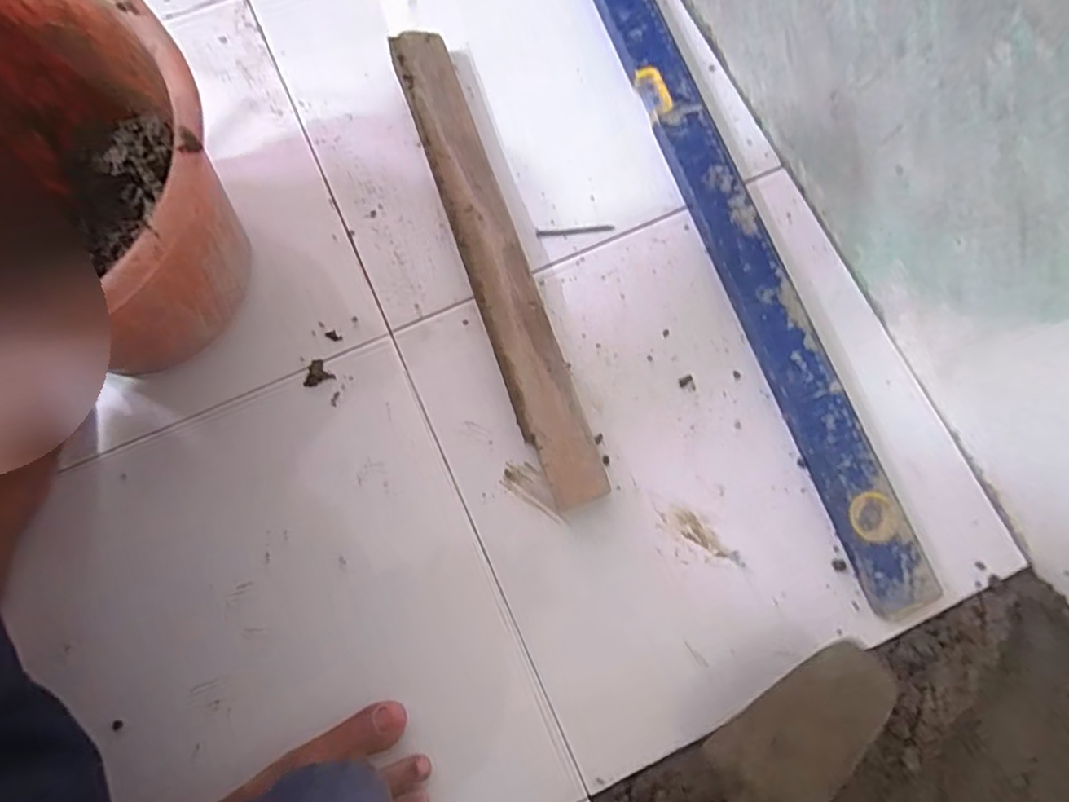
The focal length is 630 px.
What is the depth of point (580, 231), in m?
0.579
